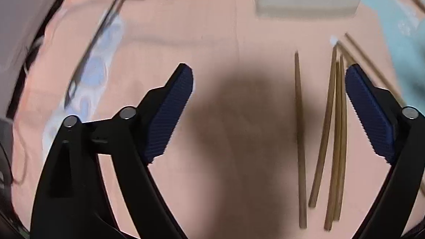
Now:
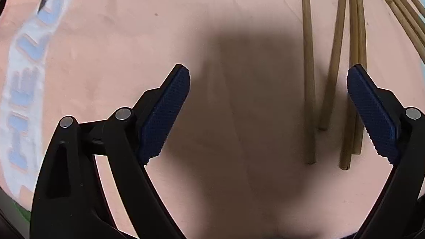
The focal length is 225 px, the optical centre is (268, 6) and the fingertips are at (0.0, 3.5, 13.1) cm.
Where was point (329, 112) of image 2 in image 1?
[316, 196]
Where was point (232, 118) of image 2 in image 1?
[246, 202]
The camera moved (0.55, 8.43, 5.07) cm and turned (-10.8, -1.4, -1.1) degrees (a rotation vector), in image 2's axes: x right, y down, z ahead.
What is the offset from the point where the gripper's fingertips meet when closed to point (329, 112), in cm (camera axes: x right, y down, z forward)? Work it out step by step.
Match in image 1: (316, 196)
Lens distortion: too large to triangulate
Depth: about 15.0 cm
Right of the camera: about 4.5 cm
Down from the camera: about 7.9 cm
Offset = (right, down, depth) - fingertips = (4.5, 7.9, 15.0) - (0.0, 3.5, 13.1) = (4.5, 4.4, 1.9) cm
Between the fingers? no
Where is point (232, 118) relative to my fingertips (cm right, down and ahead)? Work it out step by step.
Match in image 1: (246, 202)
Lens distortion: too large to triangulate
Depth: about 13.9 cm
Right of the camera: about -2.5 cm
Down from the camera: about 7.7 cm
Offset = (right, down, depth) - fingertips = (-2.5, 7.7, 13.9) - (0.0, 3.5, 13.1) = (-2.5, 4.2, 0.8) cm
Between the fingers? no
